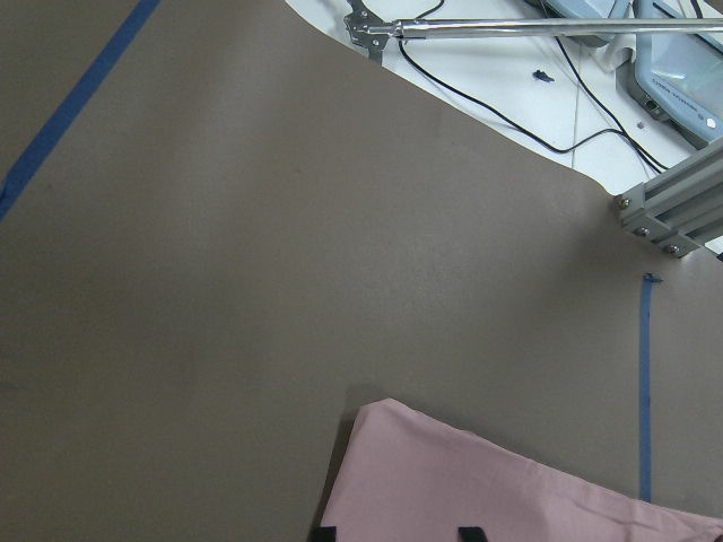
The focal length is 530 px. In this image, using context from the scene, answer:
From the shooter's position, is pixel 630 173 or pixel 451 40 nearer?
pixel 451 40

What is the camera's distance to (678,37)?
2.503 feet

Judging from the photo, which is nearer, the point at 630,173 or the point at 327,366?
the point at 327,366

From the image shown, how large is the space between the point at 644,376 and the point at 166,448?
318 millimetres

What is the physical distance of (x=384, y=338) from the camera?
0.980 feet

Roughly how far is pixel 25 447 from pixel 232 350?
0.09 meters

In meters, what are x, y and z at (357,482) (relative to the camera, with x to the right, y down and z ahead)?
(-0.002, 0.103, 0.260)

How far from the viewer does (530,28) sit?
0.59m

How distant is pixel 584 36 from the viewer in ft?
2.25

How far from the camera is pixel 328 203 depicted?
316mm

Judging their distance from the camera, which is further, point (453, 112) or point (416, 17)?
point (416, 17)

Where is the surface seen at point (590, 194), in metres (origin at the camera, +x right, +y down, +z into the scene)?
(0.182, -0.063, 0.420)

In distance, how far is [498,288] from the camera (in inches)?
13.64

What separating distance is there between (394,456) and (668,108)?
2.139 ft

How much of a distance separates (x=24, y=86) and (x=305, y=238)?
16.3 centimetres

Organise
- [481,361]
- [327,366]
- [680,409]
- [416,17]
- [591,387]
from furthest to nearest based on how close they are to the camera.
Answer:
[416,17] → [680,409] → [591,387] → [481,361] → [327,366]

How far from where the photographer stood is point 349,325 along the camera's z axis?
0.960ft

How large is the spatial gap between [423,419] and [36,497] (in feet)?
0.60

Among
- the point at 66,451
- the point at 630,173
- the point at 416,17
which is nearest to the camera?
the point at 66,451

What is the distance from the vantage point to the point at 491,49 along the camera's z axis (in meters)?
0.62

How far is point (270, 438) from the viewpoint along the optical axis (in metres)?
0.25

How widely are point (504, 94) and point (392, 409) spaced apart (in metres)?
0.45

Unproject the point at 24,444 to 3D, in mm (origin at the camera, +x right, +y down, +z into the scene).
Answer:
(-137, 69, 213)
